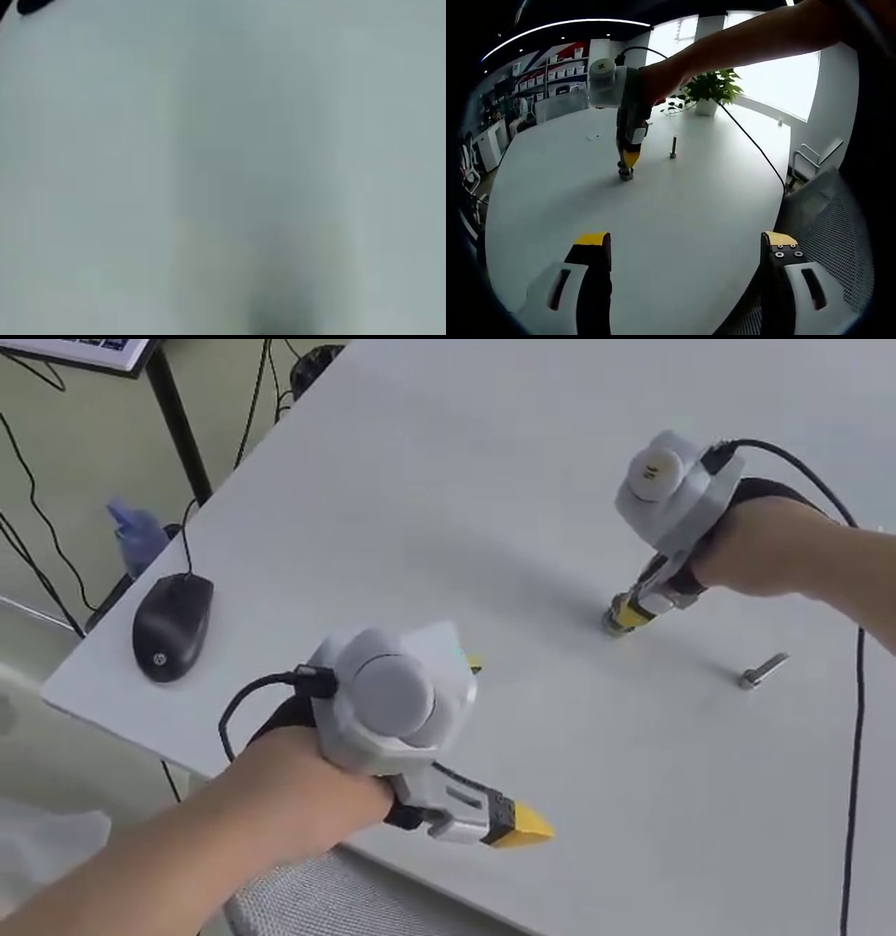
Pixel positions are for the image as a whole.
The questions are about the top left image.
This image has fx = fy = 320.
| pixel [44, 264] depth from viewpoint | 169 mm |
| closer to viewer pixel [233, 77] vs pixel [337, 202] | pixel [337, 202] |
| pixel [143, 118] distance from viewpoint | 194 mm |
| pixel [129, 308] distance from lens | 151 mm |
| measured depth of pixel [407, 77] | 182 mm |
